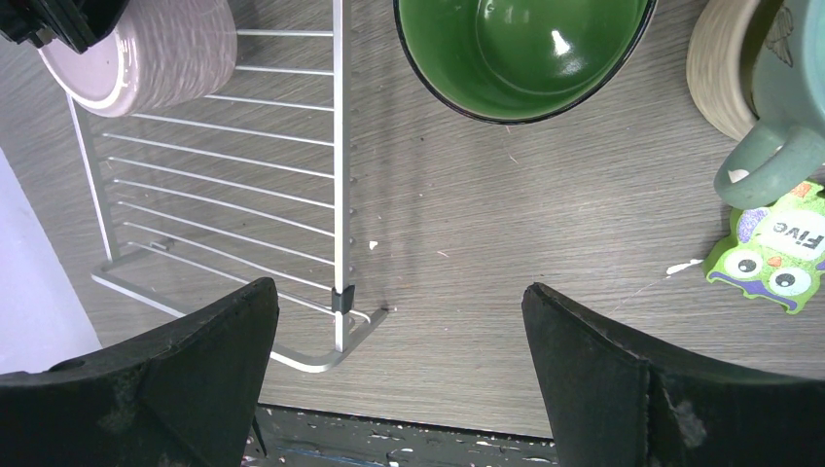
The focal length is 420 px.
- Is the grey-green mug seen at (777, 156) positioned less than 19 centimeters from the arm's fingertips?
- Yes.
